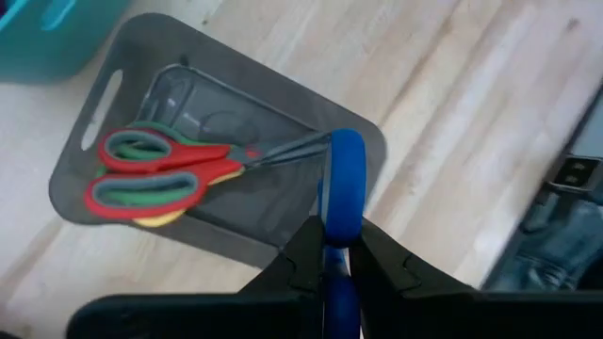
Estimate how far from the lens point <416, 267> is. Reply in plain English. Answer: Approximately 0.067 m.
camera to point <405, 182> distance pls
Reply in plain English. Answer: The camera is 0.331 m from point <405, 182>.
Out of point <497, 259> and point <17, 273>, which one is the farther away? Reply in plain English. Answer: The farther one is point <497, 259>.
Need to know the nearer one: point <179, 158> or point <448, 41>. Reply in plain English. Answer: Point <179, 158> is closer to the camera.
Can you tell how far point <193, 143> is from the camera? Reply in plain English. Answer: It's 0.232 m away.
